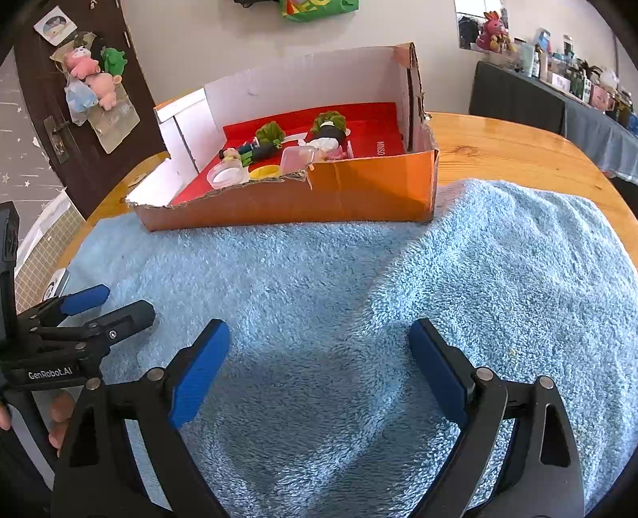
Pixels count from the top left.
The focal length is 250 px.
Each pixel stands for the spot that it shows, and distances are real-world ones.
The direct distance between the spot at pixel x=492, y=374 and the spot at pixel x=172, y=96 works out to 171.6 centimeters.
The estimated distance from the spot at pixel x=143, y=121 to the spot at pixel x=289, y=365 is 165.4 centimeters.
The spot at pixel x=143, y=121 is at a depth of 104.5 centimeters.
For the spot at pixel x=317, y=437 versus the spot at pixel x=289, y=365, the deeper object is the spot at pixel x=289, y=365.
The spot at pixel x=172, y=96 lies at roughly 106.2 centimeters from the camera.
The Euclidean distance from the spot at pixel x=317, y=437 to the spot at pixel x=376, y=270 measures 9.4 centimeters.
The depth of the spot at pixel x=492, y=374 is 6.3 centimeters.
